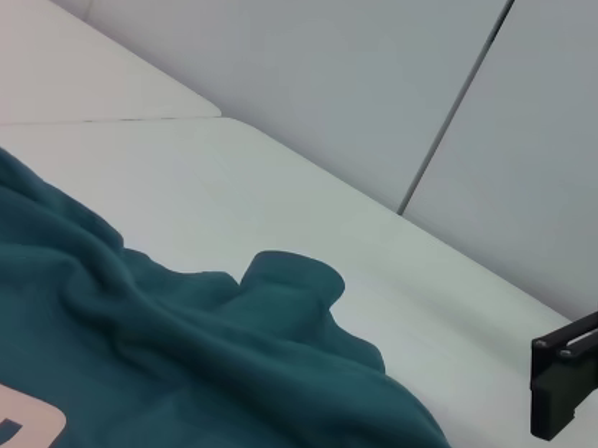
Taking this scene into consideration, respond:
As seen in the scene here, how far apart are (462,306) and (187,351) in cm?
32.1

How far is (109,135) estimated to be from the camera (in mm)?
637

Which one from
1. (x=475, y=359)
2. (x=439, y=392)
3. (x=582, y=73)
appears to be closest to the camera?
(x=439, y=392)

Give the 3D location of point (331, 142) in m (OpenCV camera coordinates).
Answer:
(0.030, -0.076, 0.819)

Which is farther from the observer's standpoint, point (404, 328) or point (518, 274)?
point (518, 274)

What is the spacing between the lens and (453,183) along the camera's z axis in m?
0.776

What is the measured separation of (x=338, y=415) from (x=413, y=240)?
393mm

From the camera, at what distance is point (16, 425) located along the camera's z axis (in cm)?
31.4

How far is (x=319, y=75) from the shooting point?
32.05 inches

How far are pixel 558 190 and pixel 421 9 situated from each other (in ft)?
0.650

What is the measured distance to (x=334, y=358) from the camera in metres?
0.404

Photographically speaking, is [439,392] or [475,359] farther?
[475,359]

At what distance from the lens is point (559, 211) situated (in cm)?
74.1

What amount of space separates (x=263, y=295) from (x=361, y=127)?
402 millimetres

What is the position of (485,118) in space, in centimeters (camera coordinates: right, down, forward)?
(16.2, -9.2, 75.5)

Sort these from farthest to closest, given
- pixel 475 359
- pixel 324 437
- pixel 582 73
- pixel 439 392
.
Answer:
1. pixel 582 73
2. pixel 475 359
3. pixel 439 392
4. pixel 324 437

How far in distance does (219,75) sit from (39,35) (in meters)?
0.167

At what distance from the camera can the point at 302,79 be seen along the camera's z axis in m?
0.822

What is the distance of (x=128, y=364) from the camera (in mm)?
376

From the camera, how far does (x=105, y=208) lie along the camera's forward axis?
0.518 meters

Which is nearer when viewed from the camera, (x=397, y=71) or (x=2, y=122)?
(x=2, y=122)

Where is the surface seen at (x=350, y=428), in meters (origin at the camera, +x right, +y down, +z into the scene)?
(0.021, 0.084, 0.360)

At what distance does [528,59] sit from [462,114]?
0.073 meters
